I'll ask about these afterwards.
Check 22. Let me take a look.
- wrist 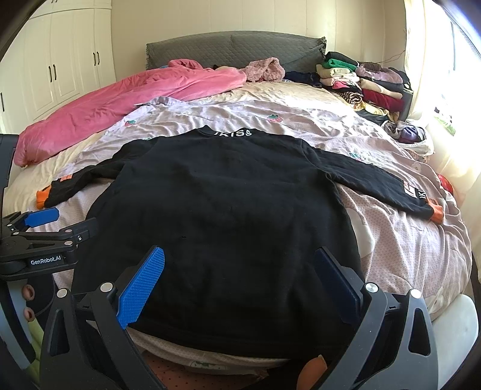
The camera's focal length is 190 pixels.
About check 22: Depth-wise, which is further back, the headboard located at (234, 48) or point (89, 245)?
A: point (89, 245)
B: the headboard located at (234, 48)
B

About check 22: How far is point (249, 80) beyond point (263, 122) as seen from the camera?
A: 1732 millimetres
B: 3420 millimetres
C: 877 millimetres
C

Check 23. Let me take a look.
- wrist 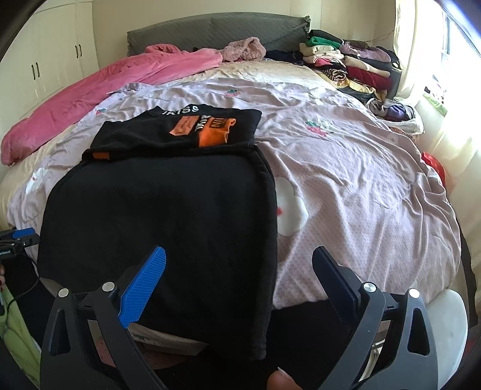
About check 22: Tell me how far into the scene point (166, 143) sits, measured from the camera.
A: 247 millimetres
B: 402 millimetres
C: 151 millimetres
B

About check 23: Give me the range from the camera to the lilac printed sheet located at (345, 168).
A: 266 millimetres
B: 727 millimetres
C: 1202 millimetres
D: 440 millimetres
A

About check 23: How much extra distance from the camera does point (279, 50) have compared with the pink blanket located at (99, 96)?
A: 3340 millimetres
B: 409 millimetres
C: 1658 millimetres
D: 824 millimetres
D

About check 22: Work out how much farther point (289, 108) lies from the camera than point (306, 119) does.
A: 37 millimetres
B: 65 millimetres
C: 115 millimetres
C

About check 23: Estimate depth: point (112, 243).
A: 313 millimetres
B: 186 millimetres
B

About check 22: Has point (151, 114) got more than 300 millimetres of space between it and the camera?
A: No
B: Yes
B

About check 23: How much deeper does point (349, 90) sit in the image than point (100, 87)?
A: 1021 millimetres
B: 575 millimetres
B

